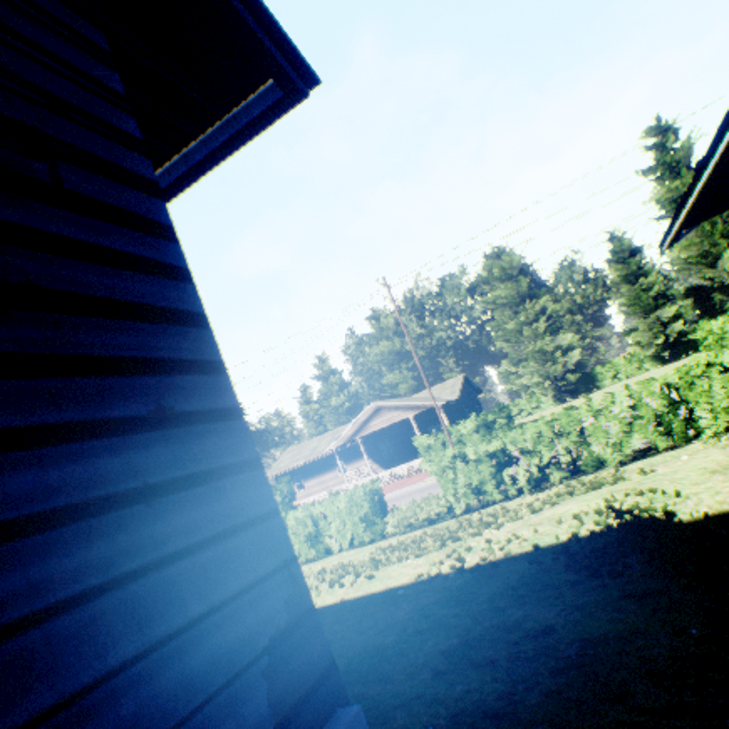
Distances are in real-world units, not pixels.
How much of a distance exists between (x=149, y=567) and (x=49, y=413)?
1.87ft

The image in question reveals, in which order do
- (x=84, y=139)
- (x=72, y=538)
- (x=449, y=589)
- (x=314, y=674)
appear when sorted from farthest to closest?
(x=449, y=589), (x=84, y=139), (x=314, y=674), (x=72, y=538)

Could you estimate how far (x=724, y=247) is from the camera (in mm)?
69581

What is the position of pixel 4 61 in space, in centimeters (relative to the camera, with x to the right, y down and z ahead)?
(-136, -113, 207)

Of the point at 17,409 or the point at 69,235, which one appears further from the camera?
the point at 69,235

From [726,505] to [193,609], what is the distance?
19.9ft

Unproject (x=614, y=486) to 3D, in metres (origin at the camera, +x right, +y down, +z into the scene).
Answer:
(3.73, 1.87, 8.04)

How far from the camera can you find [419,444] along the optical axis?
33208 millimetres

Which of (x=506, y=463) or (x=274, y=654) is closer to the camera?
(x=274, y=654)

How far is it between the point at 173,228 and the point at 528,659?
3567 millimetres

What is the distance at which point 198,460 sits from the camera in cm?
204

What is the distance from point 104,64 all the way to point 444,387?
48716mm

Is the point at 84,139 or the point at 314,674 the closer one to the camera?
the point at 314,674

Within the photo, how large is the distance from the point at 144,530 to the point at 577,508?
23.2 ft

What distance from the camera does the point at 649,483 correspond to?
7445 millimetres

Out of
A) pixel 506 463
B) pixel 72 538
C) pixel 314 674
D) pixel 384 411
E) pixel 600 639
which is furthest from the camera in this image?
pixel 384 411

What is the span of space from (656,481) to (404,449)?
41.6 meters

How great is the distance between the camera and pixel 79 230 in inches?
79.7

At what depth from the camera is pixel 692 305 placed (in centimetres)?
7526

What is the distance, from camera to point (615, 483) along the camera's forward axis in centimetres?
852

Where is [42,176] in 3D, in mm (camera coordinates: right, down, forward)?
(-1177, -675, 1980)

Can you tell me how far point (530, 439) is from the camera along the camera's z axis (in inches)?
569

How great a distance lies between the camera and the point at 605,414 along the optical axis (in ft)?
45.1
